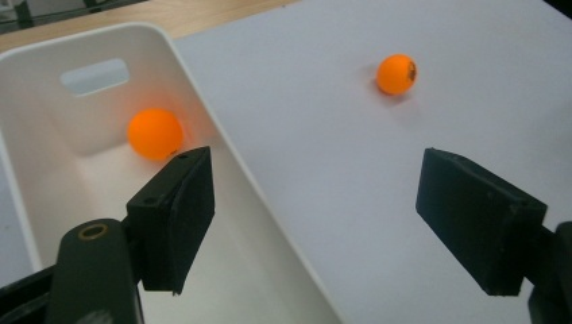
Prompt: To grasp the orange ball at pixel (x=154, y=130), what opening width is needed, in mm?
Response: ~37 mm

